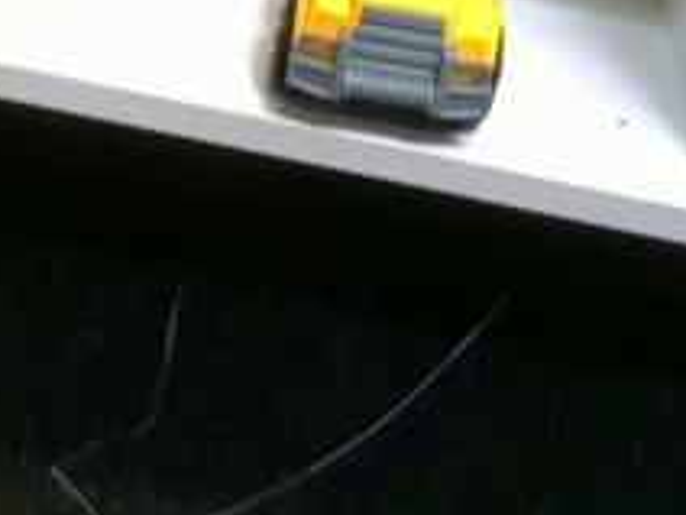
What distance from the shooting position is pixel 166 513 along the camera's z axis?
0.287 m

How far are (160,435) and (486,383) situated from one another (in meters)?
0.114

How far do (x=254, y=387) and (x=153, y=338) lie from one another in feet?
0.127

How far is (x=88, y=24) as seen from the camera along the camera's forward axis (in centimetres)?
32.0

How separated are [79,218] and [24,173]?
0.038 metres

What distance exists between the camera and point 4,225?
0.382 meters

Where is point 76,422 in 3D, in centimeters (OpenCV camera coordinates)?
(-8.0, 4.9, 30.8)

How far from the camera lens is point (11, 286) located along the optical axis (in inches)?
13.87

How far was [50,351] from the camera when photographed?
330 mm

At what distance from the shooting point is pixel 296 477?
0.307 meters

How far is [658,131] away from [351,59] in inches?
4.32

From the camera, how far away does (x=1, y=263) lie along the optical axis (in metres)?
0.361

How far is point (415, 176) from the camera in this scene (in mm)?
300

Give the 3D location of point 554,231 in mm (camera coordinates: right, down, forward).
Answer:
(88, -11, 447)

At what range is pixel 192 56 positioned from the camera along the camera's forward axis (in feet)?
1.034

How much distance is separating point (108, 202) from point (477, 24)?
185 mm

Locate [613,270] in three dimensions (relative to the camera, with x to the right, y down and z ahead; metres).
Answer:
(0.108, 0.005, 0.431)

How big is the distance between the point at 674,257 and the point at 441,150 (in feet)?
0.617
